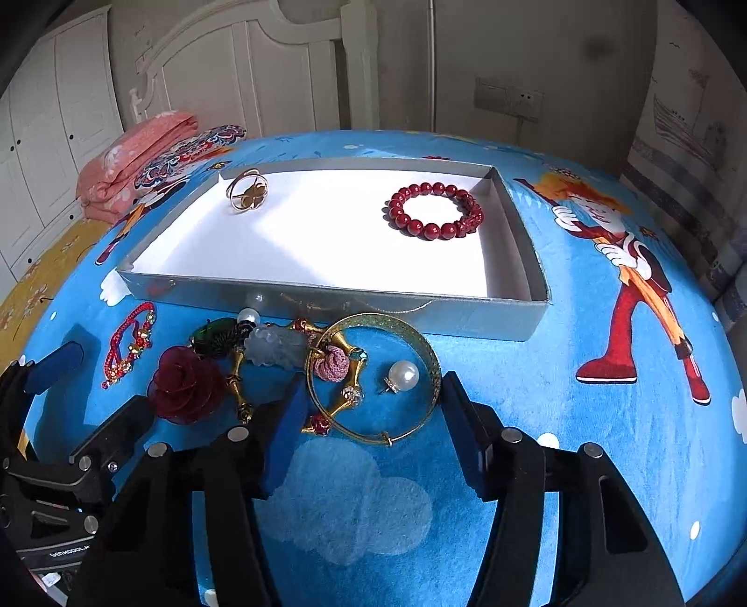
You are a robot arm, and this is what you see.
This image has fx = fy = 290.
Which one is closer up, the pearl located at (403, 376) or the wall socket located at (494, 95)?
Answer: The pearl
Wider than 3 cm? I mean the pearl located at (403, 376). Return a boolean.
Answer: False
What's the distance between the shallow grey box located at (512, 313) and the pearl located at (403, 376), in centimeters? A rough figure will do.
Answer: Approx. 6 cm
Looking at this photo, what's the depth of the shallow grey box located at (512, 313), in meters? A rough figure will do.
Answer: Approx. 0.12 m
